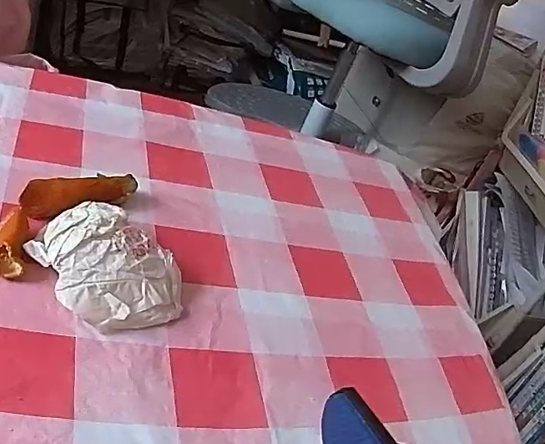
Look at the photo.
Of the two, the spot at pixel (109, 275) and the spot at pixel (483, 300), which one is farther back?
the spot at pixel (483, 300)
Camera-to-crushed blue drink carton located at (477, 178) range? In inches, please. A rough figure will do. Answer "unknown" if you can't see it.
unknown
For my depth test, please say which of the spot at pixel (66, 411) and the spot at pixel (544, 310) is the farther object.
the spot at pixel (544, 310)
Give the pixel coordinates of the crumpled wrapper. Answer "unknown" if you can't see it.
(117, 267)
